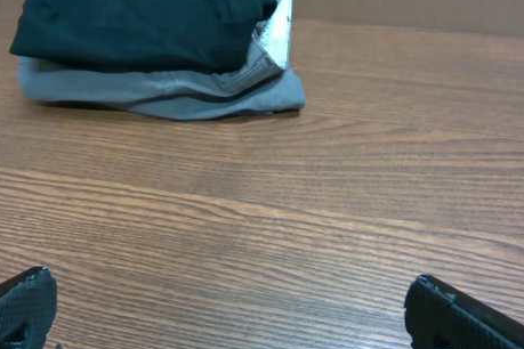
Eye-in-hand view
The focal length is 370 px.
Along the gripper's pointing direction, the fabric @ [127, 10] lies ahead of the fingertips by 0.277 metres.
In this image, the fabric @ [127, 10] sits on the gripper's left.
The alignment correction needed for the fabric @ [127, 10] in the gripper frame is 0.094 metres to the left and 0.046 metres up.
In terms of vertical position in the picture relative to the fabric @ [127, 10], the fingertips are further down.
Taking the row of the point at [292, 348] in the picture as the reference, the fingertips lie above it.
